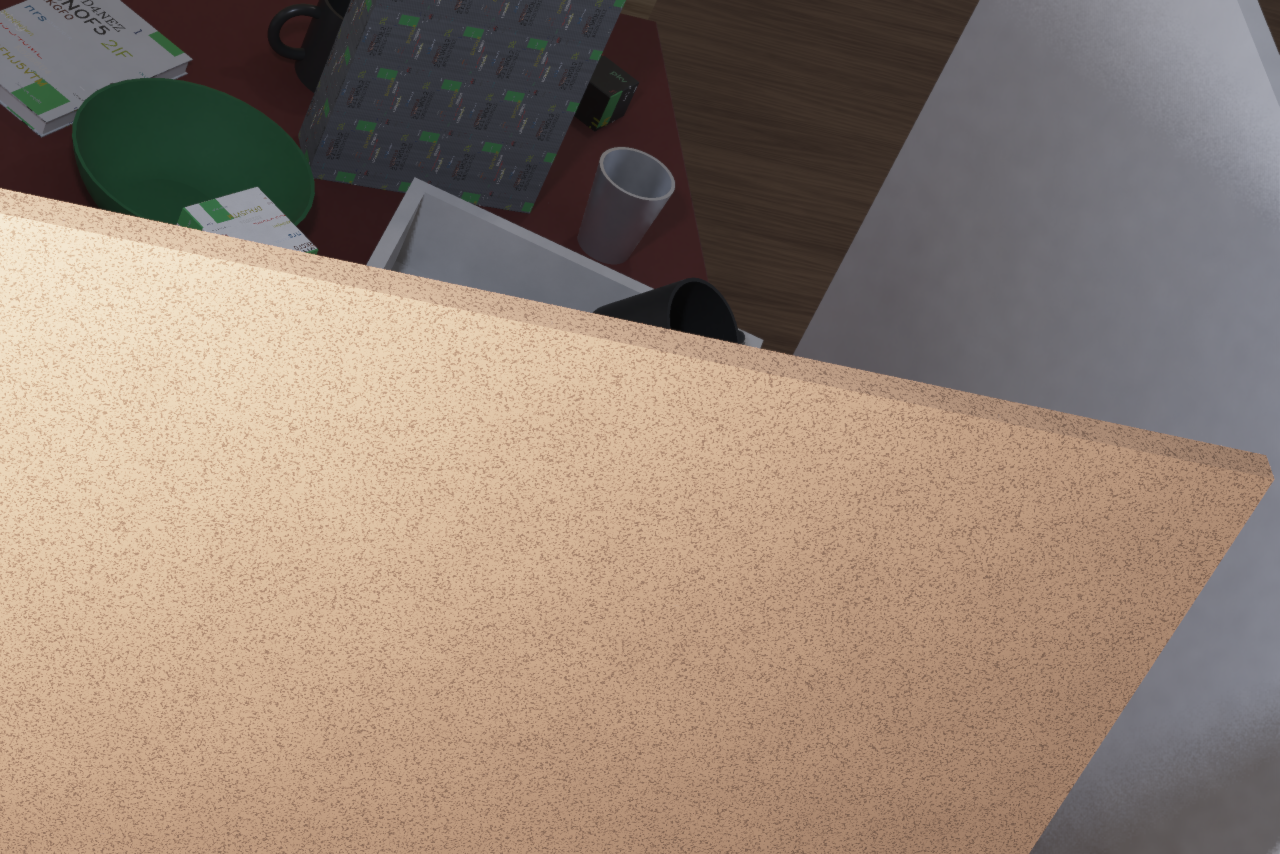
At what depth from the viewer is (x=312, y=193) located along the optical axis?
110.51 inches

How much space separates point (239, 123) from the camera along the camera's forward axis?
9.391ft

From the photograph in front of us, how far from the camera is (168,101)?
2.85 meters

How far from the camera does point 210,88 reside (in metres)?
2.86

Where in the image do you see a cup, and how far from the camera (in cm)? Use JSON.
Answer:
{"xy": [623, 203], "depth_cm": 293.3}

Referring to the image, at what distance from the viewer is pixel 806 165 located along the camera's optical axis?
15.427 ft

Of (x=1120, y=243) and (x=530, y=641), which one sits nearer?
(x=530, y=641)

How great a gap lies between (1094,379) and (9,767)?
112.7cm

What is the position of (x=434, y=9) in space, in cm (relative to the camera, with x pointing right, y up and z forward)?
(-15.9, 32.3, 282.6)

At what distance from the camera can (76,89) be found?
2868 mm

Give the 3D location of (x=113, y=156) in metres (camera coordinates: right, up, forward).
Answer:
(-0.407, 0.209, 2.823)

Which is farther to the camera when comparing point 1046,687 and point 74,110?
point 74,110

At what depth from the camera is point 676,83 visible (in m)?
4.73

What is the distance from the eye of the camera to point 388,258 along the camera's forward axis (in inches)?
108.52

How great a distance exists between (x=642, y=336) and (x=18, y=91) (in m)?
1.02

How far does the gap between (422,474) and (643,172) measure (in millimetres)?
1011

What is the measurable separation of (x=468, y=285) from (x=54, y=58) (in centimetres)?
37.4
